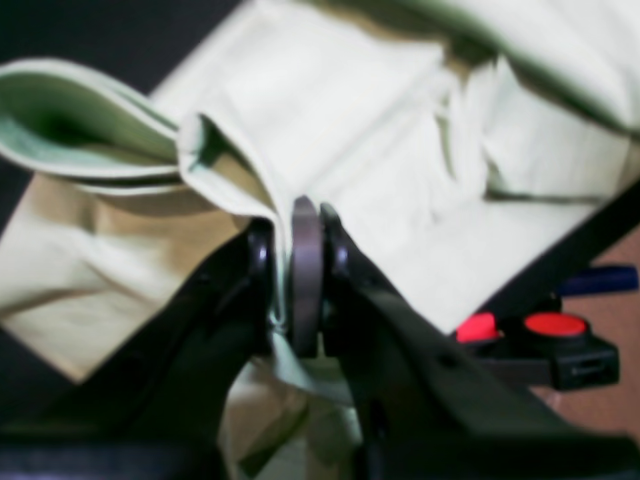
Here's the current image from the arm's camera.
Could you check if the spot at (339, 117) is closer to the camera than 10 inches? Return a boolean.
true

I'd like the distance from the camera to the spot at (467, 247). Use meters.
about 0.184 meters

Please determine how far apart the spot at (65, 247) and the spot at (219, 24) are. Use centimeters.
about 12.3 centimeters

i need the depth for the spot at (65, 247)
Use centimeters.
about 15.7 centimeters

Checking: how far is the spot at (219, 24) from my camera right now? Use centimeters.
about 16.1 centimeters

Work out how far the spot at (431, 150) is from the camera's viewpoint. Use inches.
about 6.9 inches

